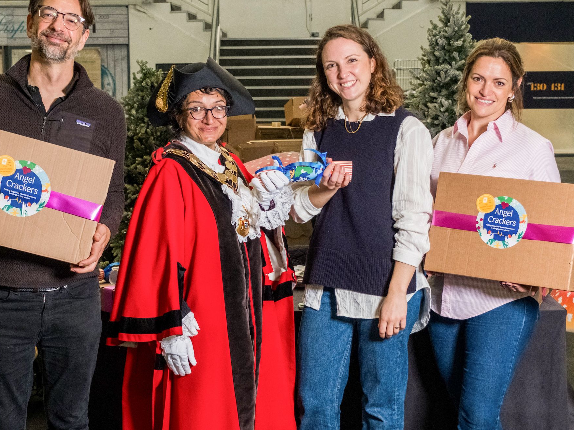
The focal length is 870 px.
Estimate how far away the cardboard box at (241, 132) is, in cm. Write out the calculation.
Opposite edges: (222, 136), (255, 136)
Actual size ~ 26.4 cm
Size in the image = 255 - 222 = 33 px
Distance from the camera = focal length * actual size / size in the image = 870 * 26.4 / 33 = 696.0 cm
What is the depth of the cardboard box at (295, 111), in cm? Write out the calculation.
Opposite edges: (295, 96), (295, 127)
Actual size ~ 31.1 cm
Size in the image = 127 - 96 = 31 px
Distance from the camera = focal length * actual size / size in the image = 870 * 31.1 / 31 = 872.8 cm
